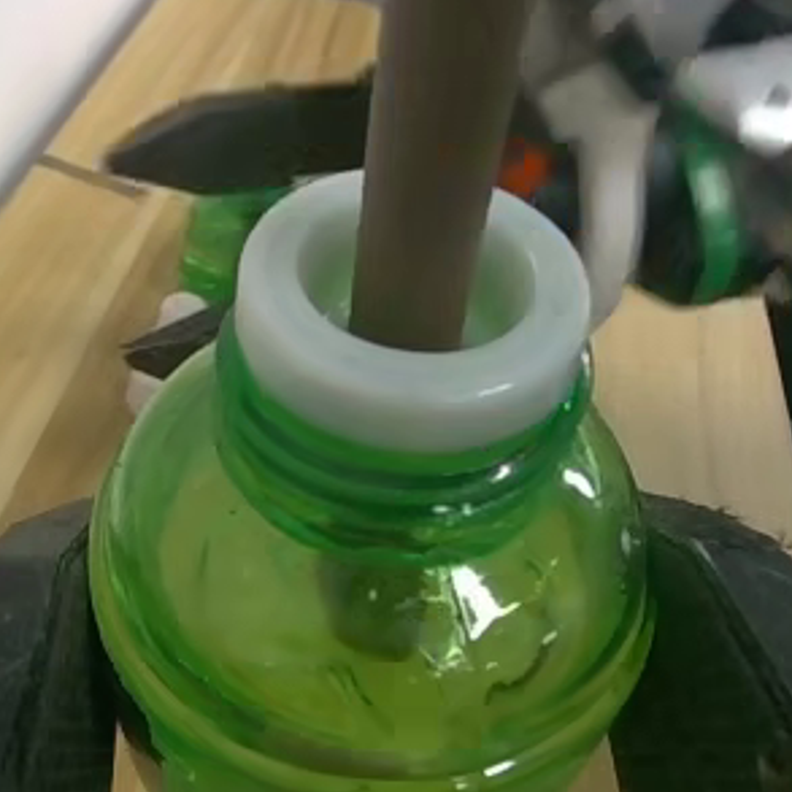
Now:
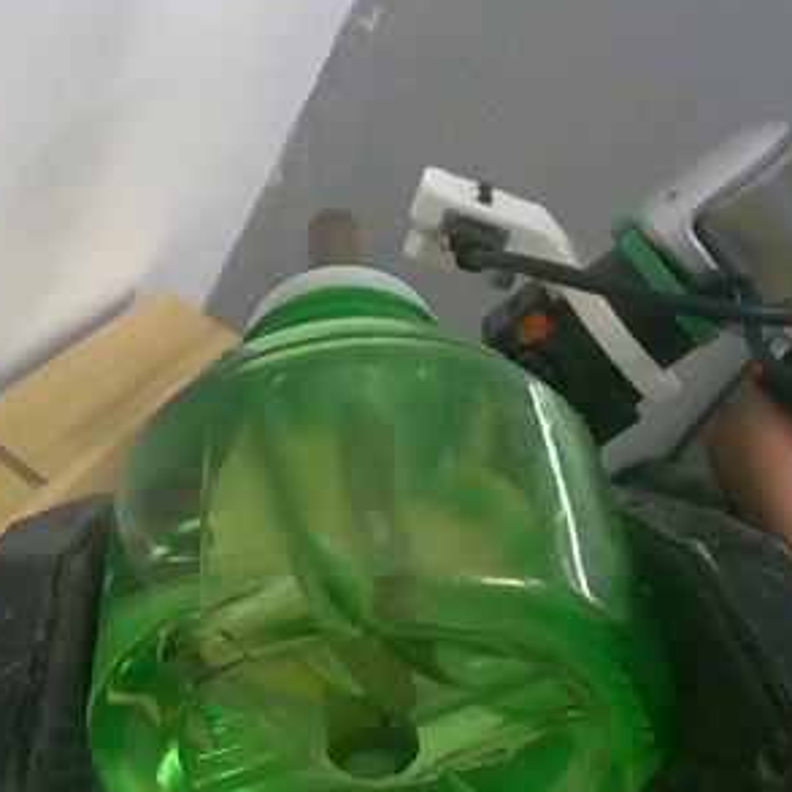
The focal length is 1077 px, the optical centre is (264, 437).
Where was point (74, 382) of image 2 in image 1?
[136, 84]
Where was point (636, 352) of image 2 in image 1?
moved
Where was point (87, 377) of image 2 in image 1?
[147, 74]
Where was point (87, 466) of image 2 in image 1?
hidden
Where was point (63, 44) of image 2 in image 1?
out of view
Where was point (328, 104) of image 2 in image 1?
out of view
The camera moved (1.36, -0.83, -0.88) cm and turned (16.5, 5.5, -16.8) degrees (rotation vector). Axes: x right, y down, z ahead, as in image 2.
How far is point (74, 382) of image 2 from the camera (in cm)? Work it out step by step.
In image 1: (136, 84)
Lens distortion: small
Without the rotation = (136, 84) rotated by (-16.5, -5.5, 16.8) degrees = (100, 365)
Disparity in x = 100 - 74 = 26 px
Pixels from centre = 100 - 264 = -164 px
Depth = (focal length × move right - pixels from centre × move ahead) / disparity = (1077 × 1.36 - (-164) × (-0.88)) / 26 = (1464.72 - 144.32) / 26 = 1320.4 / 26 = 50.8 cm
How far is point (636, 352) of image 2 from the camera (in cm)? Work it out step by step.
In image 1: it moved, so can't triangulate
Depth by eye ≈ 35.3 cm
